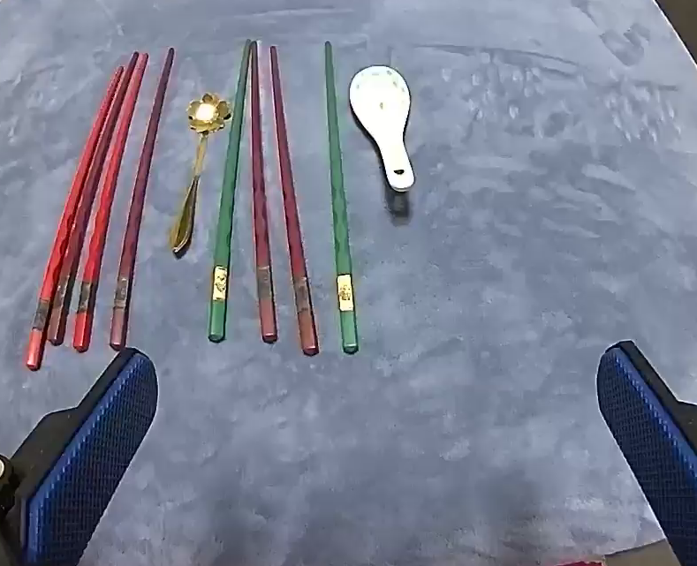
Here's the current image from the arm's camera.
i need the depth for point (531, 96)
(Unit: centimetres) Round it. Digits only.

35

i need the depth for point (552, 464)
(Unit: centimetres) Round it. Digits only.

23

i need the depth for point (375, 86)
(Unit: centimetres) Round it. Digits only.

34

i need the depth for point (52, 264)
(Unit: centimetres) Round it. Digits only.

29

